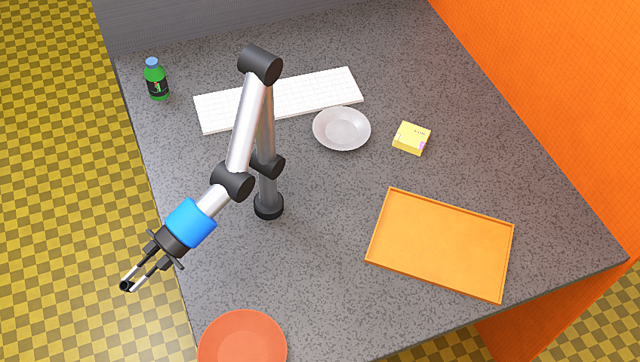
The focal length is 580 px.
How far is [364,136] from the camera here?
1.469m

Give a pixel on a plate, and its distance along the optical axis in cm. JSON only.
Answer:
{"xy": [341, 128], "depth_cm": 149.4}

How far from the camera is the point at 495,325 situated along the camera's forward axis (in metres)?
2.016

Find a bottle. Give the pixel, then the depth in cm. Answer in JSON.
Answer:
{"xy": [156, 80], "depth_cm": 146.4}

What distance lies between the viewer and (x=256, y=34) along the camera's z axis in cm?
169.5

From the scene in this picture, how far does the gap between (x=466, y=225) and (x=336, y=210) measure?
303mm

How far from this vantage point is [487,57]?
63.63 inches

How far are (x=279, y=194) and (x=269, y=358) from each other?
0.372 meters

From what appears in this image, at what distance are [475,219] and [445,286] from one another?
202mm

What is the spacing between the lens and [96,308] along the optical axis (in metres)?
2.140

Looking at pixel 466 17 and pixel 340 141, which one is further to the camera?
pixel 466 17

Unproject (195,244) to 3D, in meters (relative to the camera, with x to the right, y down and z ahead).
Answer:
(-0.207, 0.106, 0.961)

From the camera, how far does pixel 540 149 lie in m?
1.491

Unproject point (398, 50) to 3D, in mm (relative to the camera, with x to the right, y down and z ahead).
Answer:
(227, -379, 1684)

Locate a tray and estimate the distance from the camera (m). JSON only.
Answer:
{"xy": [441, 245], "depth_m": 1.307}

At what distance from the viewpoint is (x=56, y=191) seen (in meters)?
2.431

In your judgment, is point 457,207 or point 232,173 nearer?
point 232,173

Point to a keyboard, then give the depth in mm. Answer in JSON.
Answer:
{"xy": [286, 98], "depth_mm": 1528}

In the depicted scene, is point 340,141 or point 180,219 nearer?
point 180,219

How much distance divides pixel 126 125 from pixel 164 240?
1860mm

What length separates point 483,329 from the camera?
2.111 m
